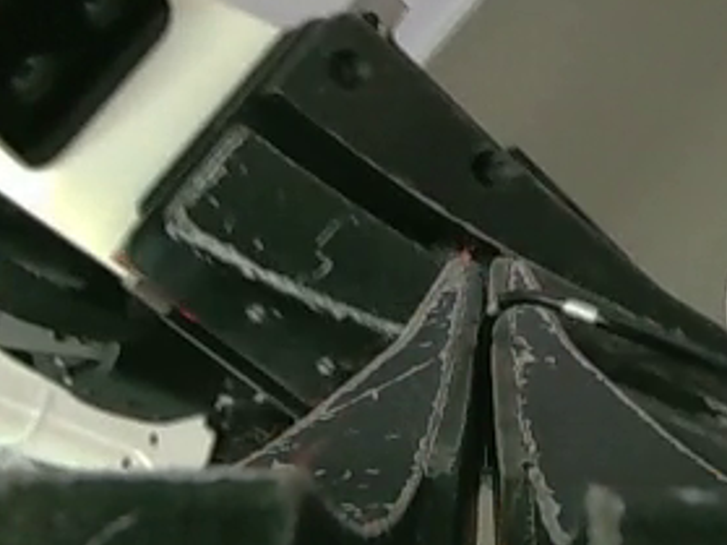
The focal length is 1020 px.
the spot at (209, 207) depth from viewpoint:
0.18m
the spot at (694, 269) depth from viewpoint:
0.66m
the spot at (84, 22) depth from viewpoint:
0.18m
the spot at (121, 428) depth from viewpoint:
0.58m
the spot at (642, 105) depth from viewpoint:
0.75m
